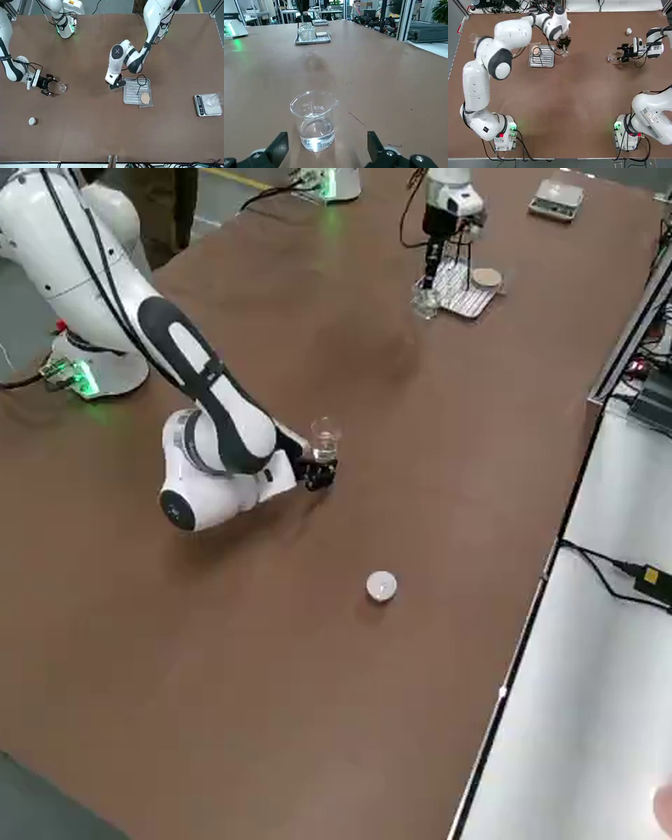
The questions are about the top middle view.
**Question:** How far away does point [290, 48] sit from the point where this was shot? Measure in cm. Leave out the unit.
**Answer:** 66.7

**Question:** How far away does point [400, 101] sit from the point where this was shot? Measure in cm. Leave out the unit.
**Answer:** 28.7

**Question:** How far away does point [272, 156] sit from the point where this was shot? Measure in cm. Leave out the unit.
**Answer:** 10.6

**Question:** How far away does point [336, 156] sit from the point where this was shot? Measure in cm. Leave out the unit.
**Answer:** 18.8

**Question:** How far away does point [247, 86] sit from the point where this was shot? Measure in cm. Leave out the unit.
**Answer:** 36.0

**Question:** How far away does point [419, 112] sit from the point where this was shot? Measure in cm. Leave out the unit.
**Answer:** 25.9

